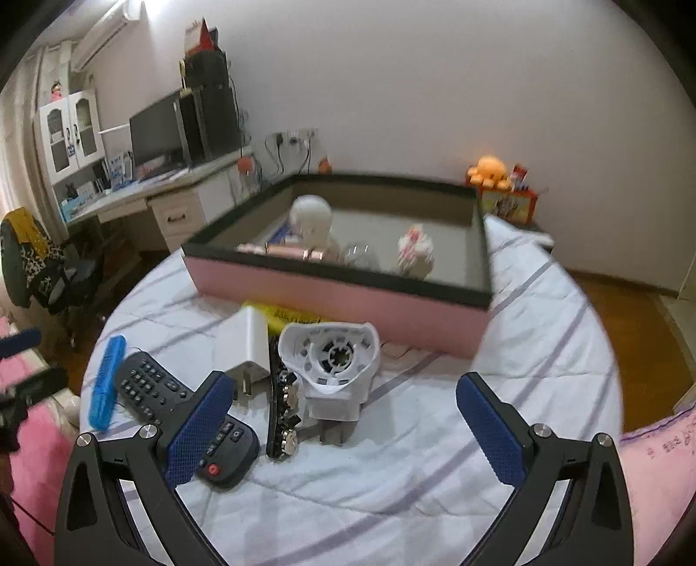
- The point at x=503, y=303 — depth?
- around 21.4 cm
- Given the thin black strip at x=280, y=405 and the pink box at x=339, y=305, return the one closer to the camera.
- the thin black strip
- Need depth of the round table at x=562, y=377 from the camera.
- around 14.5 cm
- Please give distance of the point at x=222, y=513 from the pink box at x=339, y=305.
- around 16.0 cm
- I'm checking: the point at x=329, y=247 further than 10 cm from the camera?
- yes
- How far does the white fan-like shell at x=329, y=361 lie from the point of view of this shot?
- around 14.8 cm
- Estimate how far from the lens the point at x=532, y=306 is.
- around 20.6 cm
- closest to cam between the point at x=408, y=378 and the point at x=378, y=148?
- the point at x=408, y=378
